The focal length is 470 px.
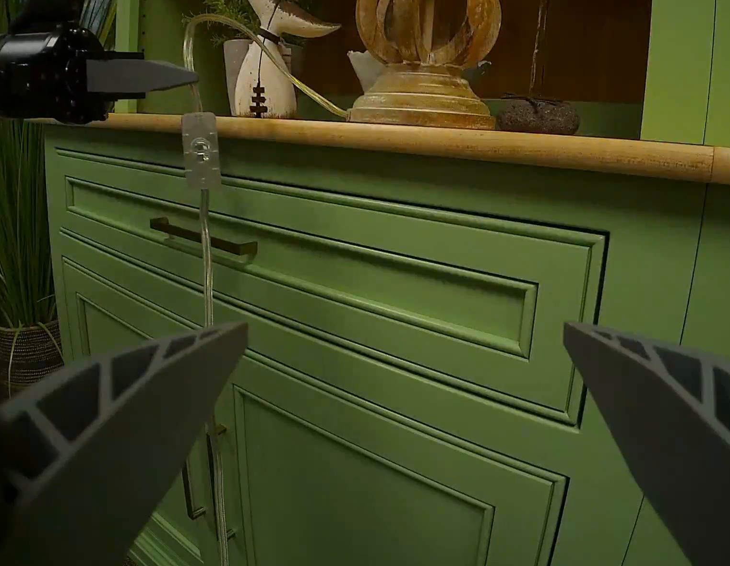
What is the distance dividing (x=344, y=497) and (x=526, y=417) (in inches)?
9.02

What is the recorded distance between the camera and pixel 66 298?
796mm

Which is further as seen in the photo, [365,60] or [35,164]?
[35,164]

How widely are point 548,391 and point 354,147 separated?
225mm

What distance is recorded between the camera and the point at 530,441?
33.9 centimetres

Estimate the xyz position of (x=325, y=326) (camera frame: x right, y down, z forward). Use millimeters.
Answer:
(-37, 40, 434)

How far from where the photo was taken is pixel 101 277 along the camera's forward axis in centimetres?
69.0

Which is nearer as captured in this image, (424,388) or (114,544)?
(114,544)

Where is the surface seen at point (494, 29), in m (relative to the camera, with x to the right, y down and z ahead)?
(0.112, -0.220, 0.370)

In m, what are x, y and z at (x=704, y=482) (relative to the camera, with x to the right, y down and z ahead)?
(0.049, 0.031, 0.063)

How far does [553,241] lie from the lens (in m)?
0.294

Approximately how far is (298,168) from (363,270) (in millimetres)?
108

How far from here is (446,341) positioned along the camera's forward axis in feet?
1.185

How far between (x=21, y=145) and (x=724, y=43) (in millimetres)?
1353

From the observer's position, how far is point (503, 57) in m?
0.672

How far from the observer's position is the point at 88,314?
2.480ft

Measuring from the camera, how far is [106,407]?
0.073 m

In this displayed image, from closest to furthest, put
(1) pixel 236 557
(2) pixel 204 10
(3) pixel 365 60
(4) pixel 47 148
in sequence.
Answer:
1. (3) pixel 365 60
2. (1) pixel 236 557
3. (4) pixel 47 148
4. (2) pixel 204 10

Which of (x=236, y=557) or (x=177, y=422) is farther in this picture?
(x=236, y=557)

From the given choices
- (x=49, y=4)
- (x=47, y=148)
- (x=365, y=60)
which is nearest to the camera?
(x=49, y=4)

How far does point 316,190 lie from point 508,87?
17.49 inches

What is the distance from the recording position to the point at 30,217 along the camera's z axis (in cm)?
113.2

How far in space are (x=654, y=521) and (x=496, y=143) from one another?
279 mm
